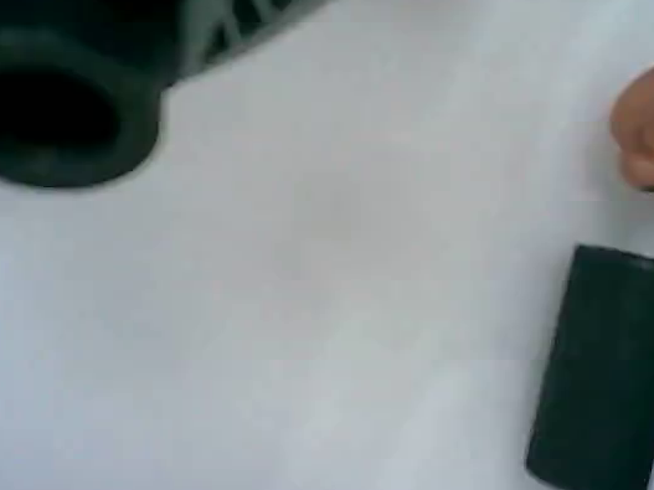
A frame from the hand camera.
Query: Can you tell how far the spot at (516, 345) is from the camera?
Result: 17.6 centimetres
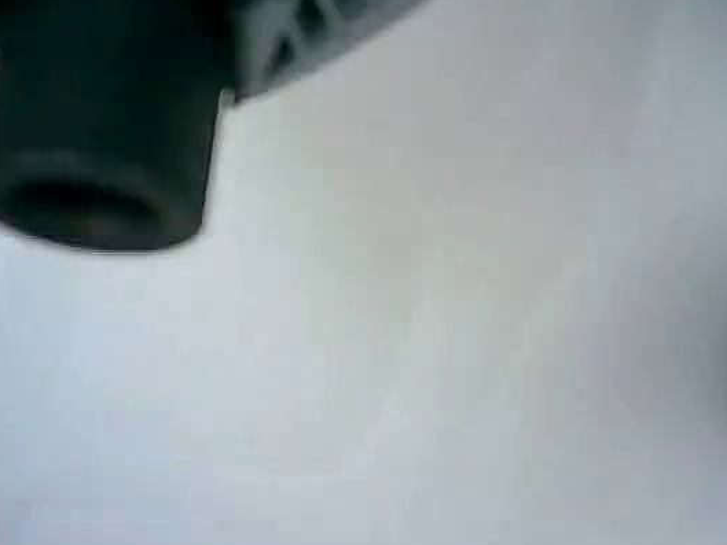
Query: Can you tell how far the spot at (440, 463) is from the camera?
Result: 21.3 centimetres
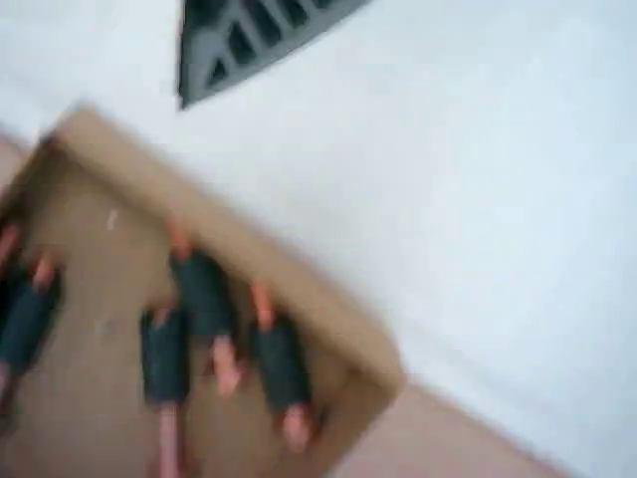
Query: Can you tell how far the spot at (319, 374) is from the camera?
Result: 35.0 centimetres
